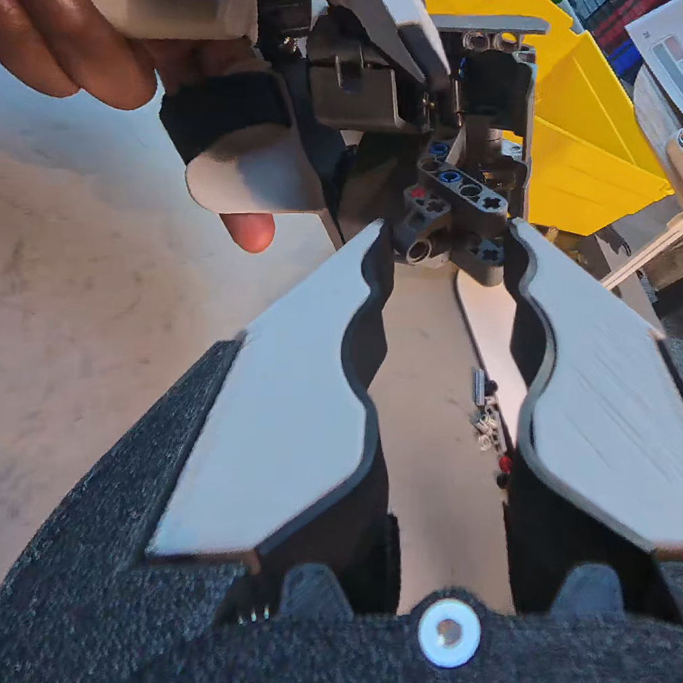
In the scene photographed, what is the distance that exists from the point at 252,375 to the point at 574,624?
0.058 metres

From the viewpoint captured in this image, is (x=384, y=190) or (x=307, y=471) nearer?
(x=307, y=471)

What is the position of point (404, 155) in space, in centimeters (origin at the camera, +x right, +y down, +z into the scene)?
(1.9, -5.3, 14.9)

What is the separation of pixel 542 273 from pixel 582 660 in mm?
72

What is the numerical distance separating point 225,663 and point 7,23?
183 millimetres

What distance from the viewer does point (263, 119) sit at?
204mm

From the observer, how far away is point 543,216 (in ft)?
1.458

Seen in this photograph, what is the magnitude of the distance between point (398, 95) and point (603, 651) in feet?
0.432

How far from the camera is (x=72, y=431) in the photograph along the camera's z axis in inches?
8.02

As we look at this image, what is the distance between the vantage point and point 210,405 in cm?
8.8

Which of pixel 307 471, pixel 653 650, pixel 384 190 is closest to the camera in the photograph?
pixel 653 650

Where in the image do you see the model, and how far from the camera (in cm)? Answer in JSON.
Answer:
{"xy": [498, 85], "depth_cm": 13.2}

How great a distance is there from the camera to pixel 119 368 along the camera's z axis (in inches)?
8.65

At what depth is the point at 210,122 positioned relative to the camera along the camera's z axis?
0.204m

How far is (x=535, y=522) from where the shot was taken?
74 millimetres

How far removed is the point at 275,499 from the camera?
0.074 m

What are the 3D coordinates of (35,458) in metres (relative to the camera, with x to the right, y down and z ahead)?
(-0.089, 0.033, 0.196)
